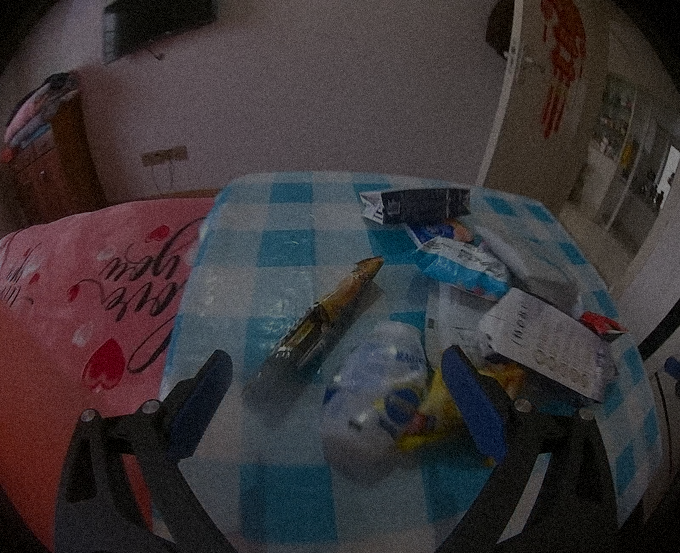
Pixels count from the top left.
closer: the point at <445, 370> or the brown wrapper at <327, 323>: point at <445, 370>
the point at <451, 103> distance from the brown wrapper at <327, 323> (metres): 1.396
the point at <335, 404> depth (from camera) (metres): 0.134
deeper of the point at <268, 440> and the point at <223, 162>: point at <223, 162>
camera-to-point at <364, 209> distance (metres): 0.292
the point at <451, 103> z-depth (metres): 1.033
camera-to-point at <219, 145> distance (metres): 1.181
